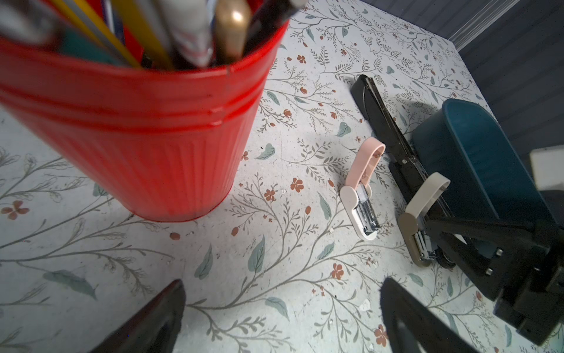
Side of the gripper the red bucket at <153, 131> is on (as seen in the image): left
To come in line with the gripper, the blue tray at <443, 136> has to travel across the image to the left.
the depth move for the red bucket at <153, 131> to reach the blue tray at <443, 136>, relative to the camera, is farther
